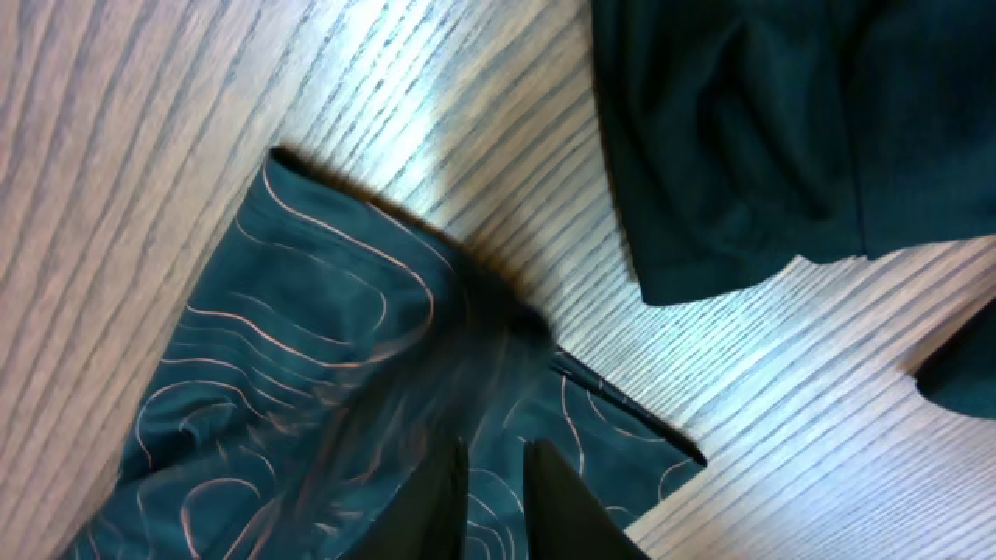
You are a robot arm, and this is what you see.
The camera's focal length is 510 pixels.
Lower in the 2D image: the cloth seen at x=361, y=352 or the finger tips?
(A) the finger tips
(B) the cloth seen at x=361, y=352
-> (A) the finger tips
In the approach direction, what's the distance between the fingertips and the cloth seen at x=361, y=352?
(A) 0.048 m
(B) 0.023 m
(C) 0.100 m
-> (C) 0.100 m
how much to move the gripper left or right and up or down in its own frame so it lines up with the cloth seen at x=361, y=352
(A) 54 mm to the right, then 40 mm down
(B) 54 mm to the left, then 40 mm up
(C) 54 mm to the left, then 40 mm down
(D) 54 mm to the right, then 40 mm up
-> (C) 54 mm to the left, then 40 mm down
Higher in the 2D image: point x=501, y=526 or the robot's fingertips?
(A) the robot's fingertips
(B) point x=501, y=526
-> (A) the robot's fingertips
